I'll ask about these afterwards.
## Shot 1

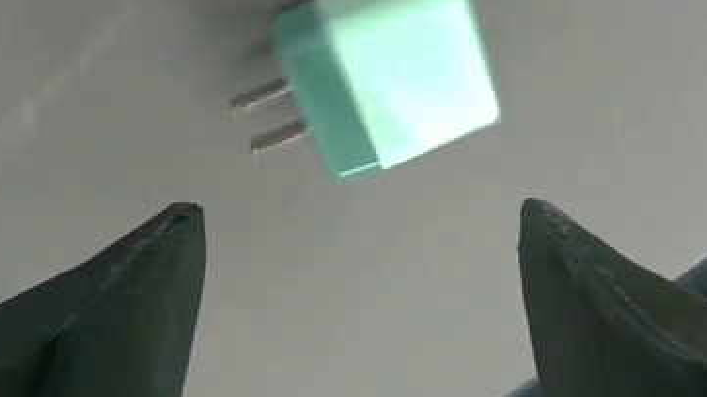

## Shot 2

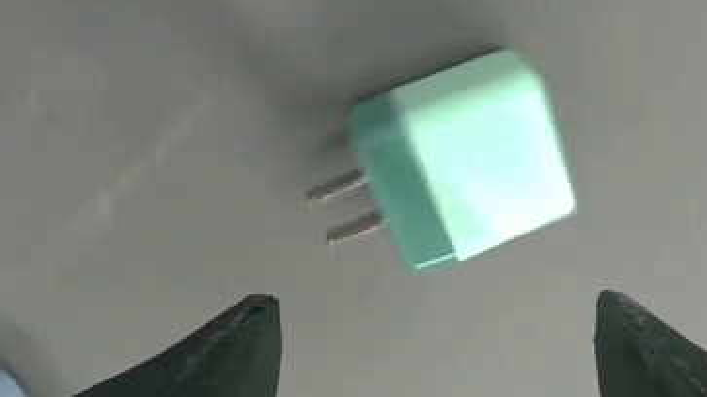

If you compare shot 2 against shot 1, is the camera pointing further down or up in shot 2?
Up.

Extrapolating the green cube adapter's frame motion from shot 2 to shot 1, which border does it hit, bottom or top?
Top.

